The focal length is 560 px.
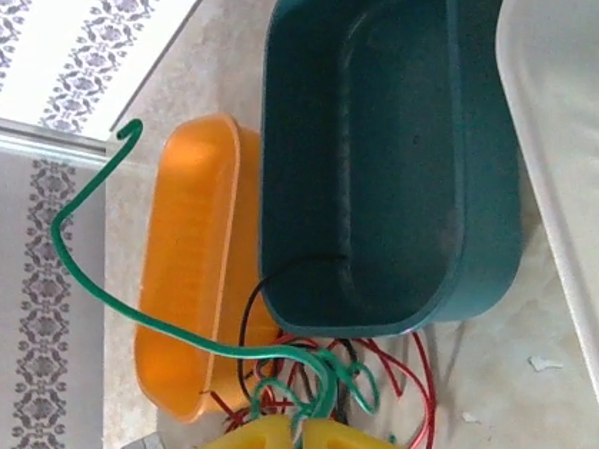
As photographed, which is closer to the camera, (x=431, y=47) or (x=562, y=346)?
(x=562, y=346)

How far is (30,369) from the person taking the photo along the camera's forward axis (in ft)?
2.610

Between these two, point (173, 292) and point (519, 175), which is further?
point (173, 292)

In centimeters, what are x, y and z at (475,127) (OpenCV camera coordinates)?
(7.8, -4.3, 25.2)

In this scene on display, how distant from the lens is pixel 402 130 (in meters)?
0.364

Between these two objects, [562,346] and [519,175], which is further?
[519,175]

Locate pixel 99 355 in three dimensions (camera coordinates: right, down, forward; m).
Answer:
(-0.309, 0.202, 0.858)

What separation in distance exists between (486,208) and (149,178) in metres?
0.568

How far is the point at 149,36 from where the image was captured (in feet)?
2.446

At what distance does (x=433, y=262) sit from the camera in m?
0.328

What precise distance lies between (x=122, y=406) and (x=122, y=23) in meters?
0.493

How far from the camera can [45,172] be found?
0.917m

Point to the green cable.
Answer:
[325,379]

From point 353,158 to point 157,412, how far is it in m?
0.392

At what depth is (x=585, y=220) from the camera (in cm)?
21.2

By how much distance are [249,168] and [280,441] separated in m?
0.360

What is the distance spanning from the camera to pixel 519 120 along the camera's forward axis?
8.73 inches

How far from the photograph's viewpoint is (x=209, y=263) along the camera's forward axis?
0.544 meters
